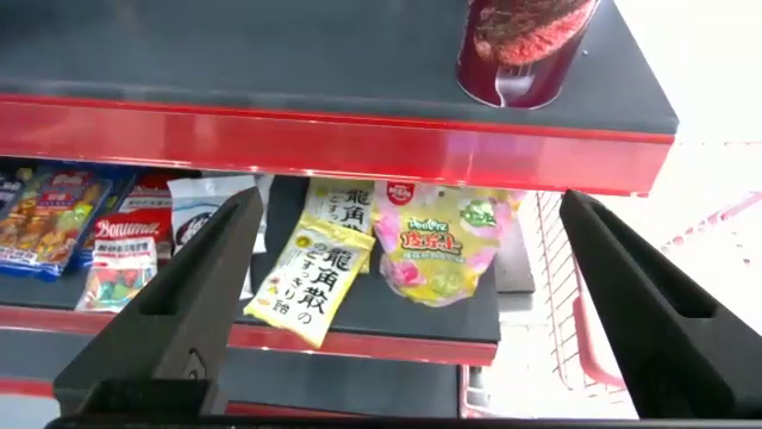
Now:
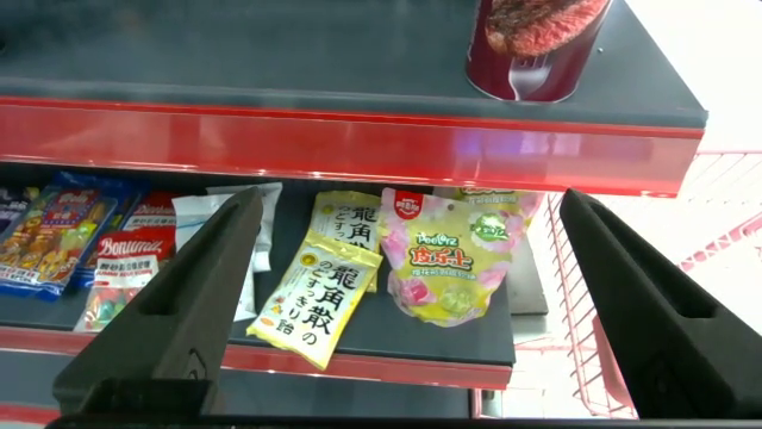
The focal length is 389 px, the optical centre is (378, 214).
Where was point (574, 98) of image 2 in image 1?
[557, 102]
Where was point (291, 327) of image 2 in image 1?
[286, 307]
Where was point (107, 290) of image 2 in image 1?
[106, 270]
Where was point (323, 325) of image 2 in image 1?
[317, 305]
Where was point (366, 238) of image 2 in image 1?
[359, 221]
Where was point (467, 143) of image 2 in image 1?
[455, 145]
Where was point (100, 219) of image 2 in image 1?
[96, 201]
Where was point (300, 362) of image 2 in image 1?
[295, 340]
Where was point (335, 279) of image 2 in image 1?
[329, 261]
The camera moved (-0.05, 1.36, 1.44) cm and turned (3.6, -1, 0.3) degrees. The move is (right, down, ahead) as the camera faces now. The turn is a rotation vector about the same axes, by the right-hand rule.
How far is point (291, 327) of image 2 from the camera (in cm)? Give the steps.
Same point in image 1: (286, 307)
Lens distortion: small
Without the rotation = (286, 307) rotated by (-3.6, 1, -0.3) degrees = (292, 333)
Shift in y = 333 - 327 = 6 px, too small to triangulate
Estimated depth ≈ 54.5 cm
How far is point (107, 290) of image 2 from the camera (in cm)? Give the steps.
Same point in image 1: (106, 270)
Lens distortion: small
Without the rotation = (106, 270) rotated by (-3.6, 1, -0.3) degrees = (113, 296)
Shift in x = 113 - 107 = 6 px, too small to triangulate
Estimated depth ≈ 59.1 cm
